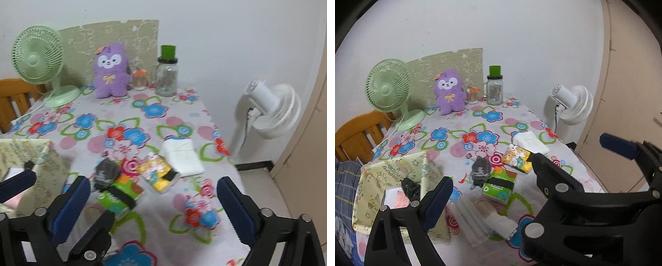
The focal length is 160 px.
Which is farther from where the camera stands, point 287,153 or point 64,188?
point 287,153

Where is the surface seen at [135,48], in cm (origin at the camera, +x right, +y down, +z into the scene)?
(-11.2, -34.8, 59.8)

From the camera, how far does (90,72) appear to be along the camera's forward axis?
63.3 centimetres

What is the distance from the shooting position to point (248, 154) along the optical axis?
43.66 inches

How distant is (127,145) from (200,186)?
0.195 m

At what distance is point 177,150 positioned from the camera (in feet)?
1.112

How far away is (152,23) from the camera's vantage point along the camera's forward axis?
538 millimetres

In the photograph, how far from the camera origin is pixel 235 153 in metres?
1.055

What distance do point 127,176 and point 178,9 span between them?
62.2 centimetres

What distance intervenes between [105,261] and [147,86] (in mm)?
626

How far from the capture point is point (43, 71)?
39.8cm

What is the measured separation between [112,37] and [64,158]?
0.504 metres

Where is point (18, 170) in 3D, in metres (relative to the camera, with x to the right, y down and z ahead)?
(-0.347, 0.091, 0.263)

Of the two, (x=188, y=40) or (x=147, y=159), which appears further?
(x=188, y=40)

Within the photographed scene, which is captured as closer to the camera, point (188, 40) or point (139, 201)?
point (139, 201)

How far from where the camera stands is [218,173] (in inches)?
12.95

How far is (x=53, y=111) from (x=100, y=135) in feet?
0.879

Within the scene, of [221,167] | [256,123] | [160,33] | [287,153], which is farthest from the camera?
[287,153]

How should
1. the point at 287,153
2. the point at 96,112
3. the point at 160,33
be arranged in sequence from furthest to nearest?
the point at 287,153 → the point at 160,33 → the point at 96,112

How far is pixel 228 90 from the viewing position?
750mm

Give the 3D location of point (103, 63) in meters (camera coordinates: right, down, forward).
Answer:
(-0.218, -0.258, 0.532)

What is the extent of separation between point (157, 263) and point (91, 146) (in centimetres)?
29.9

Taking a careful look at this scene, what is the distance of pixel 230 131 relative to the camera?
0.919m
